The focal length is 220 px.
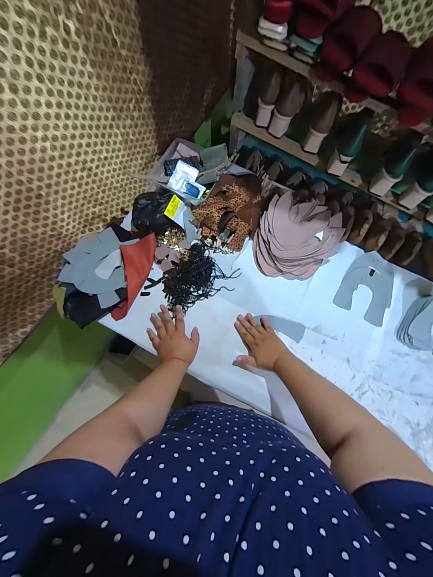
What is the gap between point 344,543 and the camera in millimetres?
182

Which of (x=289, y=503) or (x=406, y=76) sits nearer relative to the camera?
(x=289, y=503)

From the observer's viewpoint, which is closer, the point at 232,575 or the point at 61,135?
the point at 232,575

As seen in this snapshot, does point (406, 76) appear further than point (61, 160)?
No

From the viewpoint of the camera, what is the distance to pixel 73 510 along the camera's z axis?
19.8 centimetres

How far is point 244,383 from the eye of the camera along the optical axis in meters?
0.594

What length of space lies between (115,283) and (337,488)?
2.047ft

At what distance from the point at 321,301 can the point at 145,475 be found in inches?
24.19

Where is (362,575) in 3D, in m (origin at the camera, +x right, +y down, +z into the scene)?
(0.105, 0.207, 0.162)

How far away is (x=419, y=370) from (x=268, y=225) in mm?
594

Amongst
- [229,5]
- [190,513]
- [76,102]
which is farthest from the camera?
[229,5]

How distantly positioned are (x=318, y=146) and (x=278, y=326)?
0.544 meters

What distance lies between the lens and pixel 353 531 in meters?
0.196

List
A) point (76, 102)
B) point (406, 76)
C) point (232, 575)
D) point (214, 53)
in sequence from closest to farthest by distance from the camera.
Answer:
1. point (232, 575)
2. point (406, 76)
3. point (76, 102)
4. point (214, 53)

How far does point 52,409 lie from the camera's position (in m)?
1.162

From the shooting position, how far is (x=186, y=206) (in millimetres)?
712

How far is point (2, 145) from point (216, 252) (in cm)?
52.0

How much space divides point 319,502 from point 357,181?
0.782 meters

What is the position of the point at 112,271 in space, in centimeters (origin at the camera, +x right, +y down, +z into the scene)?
(-30.1, -5.0, 64.8)

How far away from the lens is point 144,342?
0.616 metres

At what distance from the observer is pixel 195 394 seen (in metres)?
1.253

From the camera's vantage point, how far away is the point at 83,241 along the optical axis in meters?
0.689

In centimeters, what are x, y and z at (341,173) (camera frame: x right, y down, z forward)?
(36.1, -33.4, 65.0)
